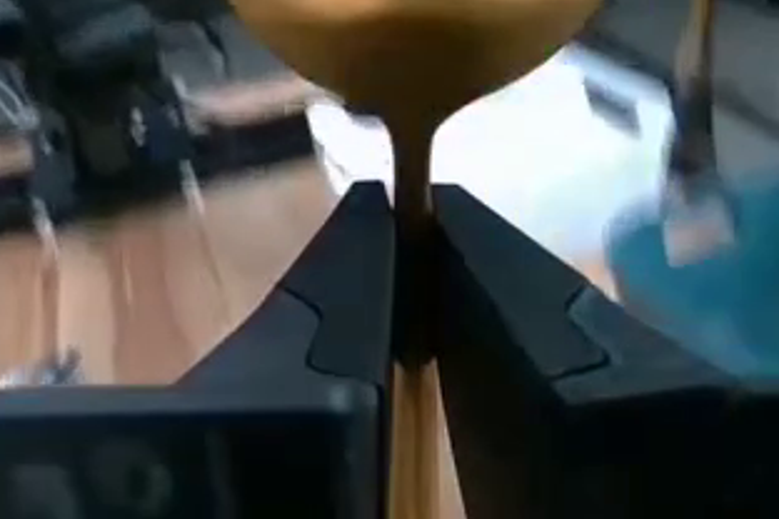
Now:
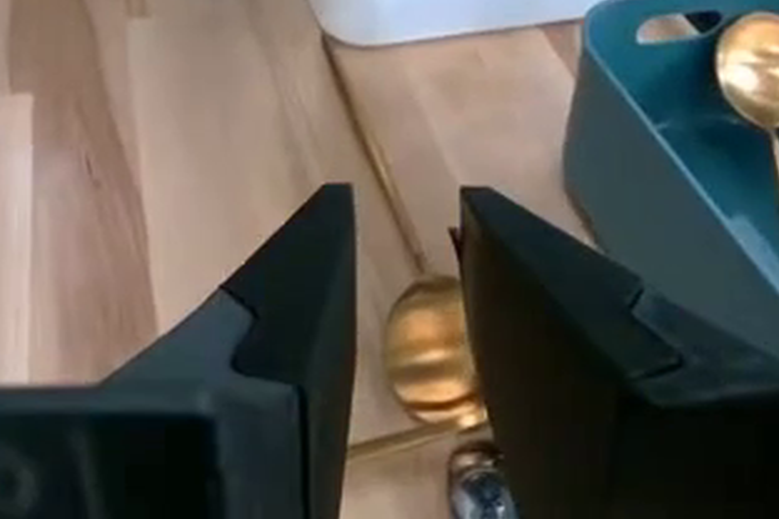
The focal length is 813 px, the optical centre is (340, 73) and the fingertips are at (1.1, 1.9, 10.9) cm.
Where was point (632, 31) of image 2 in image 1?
[659, 249]
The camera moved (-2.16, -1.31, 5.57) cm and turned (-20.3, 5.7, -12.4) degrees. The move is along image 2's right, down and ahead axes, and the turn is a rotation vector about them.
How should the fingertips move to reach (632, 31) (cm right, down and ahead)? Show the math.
In image 1: (659, 249)
Lens distortion: small
With the camera's turn undone = (659, 249) rotated by (20.3, -5.7, 12.4) degrees = (550, 11)
Disparity in x = 550 - 632 = -82 px
Pixels from centre = 550 - 340 = 210 px
Depth = (focal length * move right - pixels from centre * move ahead) / disparity = (813 * (-2.16) - 210 * 5.57) / (-82) = (-1756.08 - 1169.7) / (-82) = -2925.78 / (-82) = 35.7 cm
Right of the camera = (x - centre x) * depth / focal length = (632 - 340) * 35.7 / 813 = 12.8 cm
Down from the camera = (y - centre y) * depth / focal length = (31 - 73) * 35.7 / 813 = -1.8 cm
Offset = (right, down, depth) - fingertips = (12.8, -1.8, 35.7) - (1.1, 1.9, 10.9) = (11.7, -3.7, 24.8) cm
Would closing now pinch that exact spot? no
